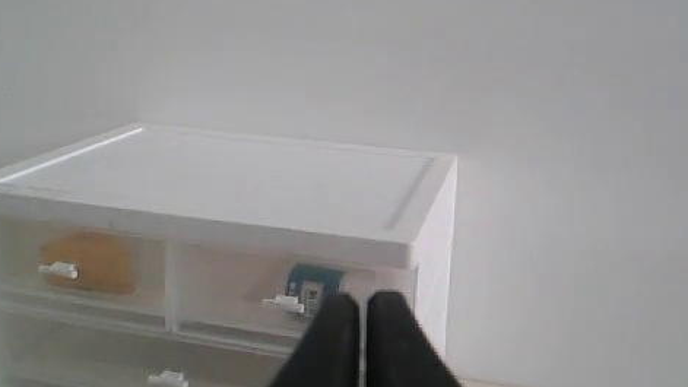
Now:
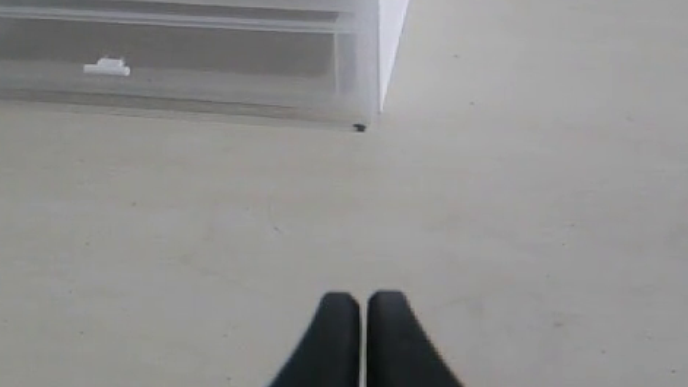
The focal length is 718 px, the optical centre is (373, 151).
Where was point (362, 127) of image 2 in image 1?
out of view
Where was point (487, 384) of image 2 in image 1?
out of view
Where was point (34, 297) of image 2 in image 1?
out of view
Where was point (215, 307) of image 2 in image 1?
out of view
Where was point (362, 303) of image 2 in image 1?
on the gripper
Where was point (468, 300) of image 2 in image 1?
out of view
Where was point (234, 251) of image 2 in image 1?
out of view
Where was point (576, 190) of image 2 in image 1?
out of view
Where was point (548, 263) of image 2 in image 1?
out of view
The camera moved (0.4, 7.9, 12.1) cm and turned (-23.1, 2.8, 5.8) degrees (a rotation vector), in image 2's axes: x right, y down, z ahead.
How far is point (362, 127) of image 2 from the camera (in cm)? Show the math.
In image 1: out of view, so can't triangulate
Depth by eye: about 47.0 cm
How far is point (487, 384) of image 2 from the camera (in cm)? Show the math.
In image 1: out of view, so can't triangulate
Depth by eye: about 30.7 cm
